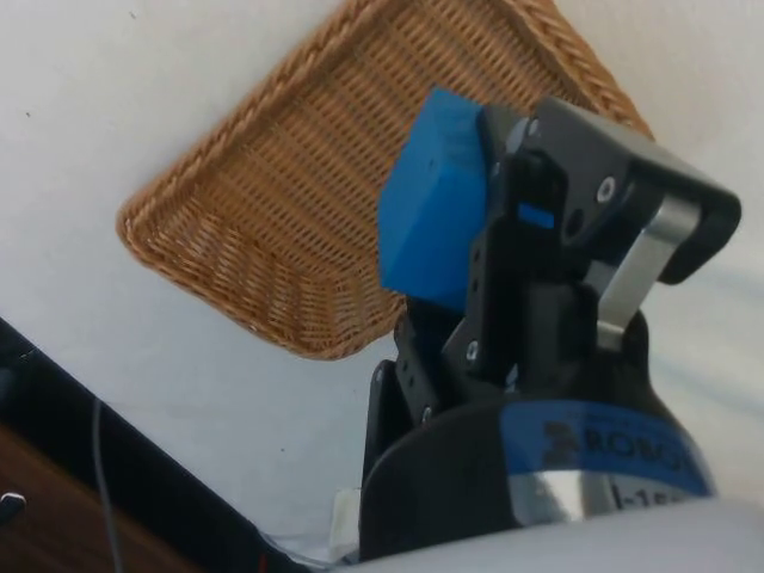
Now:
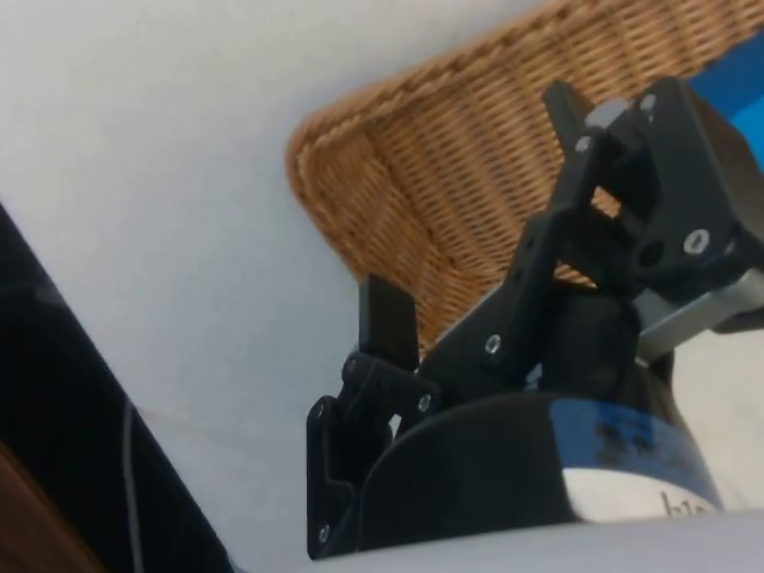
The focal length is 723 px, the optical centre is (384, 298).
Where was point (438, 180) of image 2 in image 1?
[260, 217]
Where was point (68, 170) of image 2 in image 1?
[9, 263]
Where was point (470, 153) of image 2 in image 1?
[273, 193]
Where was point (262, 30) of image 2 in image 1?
[95, 139]
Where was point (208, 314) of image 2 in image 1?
[151, 345]
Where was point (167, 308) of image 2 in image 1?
[120, 347]
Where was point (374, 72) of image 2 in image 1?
[185, 149]
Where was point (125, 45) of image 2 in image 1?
[9, 170]
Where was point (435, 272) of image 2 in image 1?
[287, 285]
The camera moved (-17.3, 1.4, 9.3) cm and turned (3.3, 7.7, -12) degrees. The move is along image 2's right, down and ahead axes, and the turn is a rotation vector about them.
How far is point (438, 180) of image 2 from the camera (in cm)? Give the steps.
Same point in image 1: (260, 217)
Lens distortion: small
Without the rotation = (260, 217) rotated by (-3.3, -7.7, 12) degrees = (175, 222)
Shift in x = 175 - 438 = -263 px
Pixels from centre = 175 - 384 = -209 px
Depth = (focal length · move right - pixels from centre · move ahead) / shift = (723 · (-17.3) - (-209) · 9.3) / (-263) = (-12507.9 - (-1943.7)) / (-263) = -10564.2 / (-263) = 40.2 cm
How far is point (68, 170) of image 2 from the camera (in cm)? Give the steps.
Same point in image 1: (9, 263)
Lens distortion: small
Without the rotation = (9, 263) rotated by (-3.3, -7.7, 12) degrees = (-109, 209)
Shift in x = -109 - 68 = -177 px
Pixels from centre = -109 - 384 = -493 px
Depth = (focal length · move right - pixels from centre · move ahead) / shift = (723 · (-17.3) - (-493) · 9.3) / (-177) = (-12507.9 - (-4584.9)) / (-177) = -7923 / (-177) = 44.8 cm
